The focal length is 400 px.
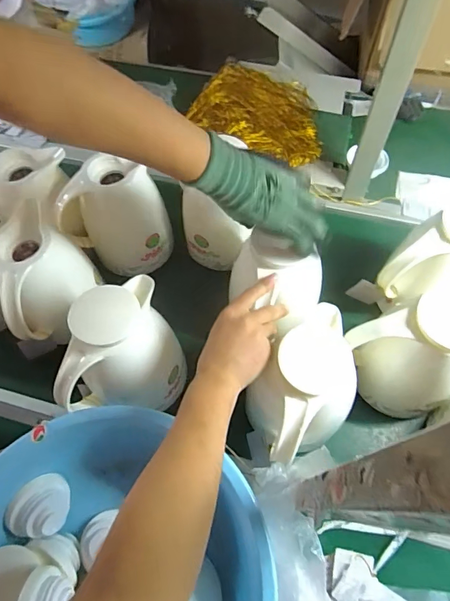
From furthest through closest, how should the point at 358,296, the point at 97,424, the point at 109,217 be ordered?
1. the point at 358,296
2. the point at 109,217
3. the point at 97,424

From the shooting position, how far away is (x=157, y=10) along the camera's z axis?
1.675 meters

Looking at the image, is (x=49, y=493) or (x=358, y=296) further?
(x=358, y=296)

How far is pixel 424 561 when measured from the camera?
1.749 ft

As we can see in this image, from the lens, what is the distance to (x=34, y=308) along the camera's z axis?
1.952 feet

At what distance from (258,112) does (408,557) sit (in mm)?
829

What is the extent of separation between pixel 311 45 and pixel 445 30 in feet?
1.069

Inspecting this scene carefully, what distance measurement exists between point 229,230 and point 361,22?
105.8 centimetres

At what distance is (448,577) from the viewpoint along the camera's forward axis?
0.525 m

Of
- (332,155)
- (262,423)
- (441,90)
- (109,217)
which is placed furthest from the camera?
(441,90)

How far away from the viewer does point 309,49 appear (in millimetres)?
1023

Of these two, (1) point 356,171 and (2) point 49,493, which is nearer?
(2) point 49,493

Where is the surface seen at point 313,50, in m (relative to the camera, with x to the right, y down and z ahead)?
(0.226, -0.638, 1.019)

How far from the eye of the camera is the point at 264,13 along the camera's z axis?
3.221 ft

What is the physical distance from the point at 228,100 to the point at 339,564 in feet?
2.867

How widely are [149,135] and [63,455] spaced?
16.46 inches

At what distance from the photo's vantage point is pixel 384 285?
0.607m

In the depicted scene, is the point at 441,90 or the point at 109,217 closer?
the point at 109,217

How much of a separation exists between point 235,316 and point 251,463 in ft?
0.845

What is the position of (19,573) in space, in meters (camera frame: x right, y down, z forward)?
(-0.238, 0.315, 0.460)

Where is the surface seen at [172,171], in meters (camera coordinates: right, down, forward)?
(-0.050, -0.122, 0.376)

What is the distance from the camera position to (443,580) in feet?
1.719

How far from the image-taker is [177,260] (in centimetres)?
76.8
